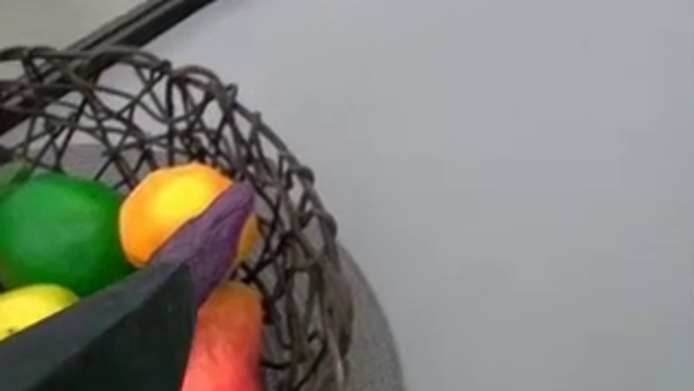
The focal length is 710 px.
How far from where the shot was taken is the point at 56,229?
1.086 ft

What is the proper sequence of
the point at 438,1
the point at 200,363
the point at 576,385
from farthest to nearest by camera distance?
1. the point at 438,1
2. the point at 576,385
3. the point at 200,363

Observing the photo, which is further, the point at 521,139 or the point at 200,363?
the point at 521,139

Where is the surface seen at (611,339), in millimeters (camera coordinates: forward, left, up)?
(354, -133, -72)

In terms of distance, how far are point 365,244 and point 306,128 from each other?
3.97 inches

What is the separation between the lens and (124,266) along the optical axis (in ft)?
1.105

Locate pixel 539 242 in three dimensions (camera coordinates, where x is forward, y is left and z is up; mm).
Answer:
(395, -108, -26)

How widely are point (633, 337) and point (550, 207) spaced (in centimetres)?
8.9

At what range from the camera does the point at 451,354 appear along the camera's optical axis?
1.164 feet

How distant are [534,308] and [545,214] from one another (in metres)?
0.064

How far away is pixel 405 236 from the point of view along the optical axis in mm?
403

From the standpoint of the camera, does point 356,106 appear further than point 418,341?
Yes

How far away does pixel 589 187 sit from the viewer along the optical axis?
417 millimetres

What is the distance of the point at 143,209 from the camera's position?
30.6 centimetres

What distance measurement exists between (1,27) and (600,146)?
6.401 feet

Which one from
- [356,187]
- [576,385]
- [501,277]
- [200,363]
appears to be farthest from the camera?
[356,187]

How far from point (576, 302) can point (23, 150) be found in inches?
11.84

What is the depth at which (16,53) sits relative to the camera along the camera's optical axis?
1.144ft

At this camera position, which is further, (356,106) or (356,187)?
(356,106)

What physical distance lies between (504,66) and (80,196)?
0.962 ft

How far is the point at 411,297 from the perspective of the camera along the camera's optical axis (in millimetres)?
377

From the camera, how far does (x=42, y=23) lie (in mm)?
1986

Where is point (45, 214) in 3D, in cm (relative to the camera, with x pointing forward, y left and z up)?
(33.4, 13.9, -0.8)
